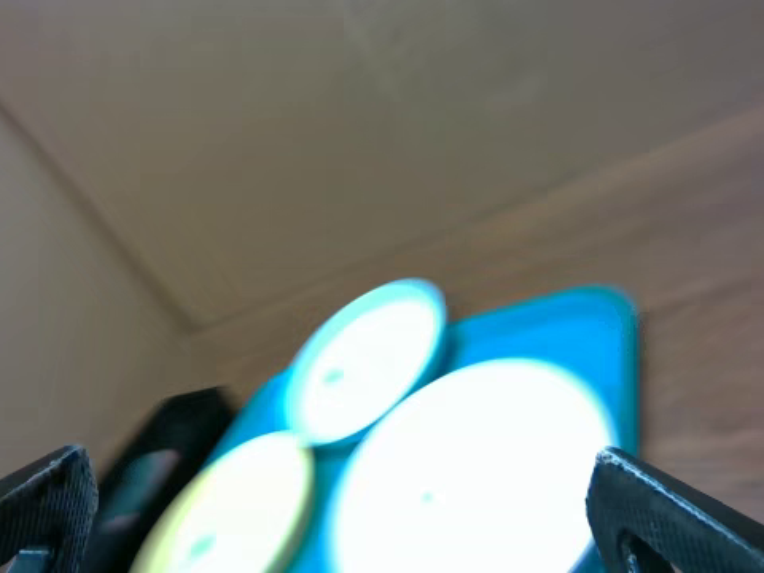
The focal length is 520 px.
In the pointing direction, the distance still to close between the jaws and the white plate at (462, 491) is 6.6 inches.
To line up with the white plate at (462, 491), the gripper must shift right.
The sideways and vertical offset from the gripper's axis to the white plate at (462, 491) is 3.0 inches right and 7.1 inches down.
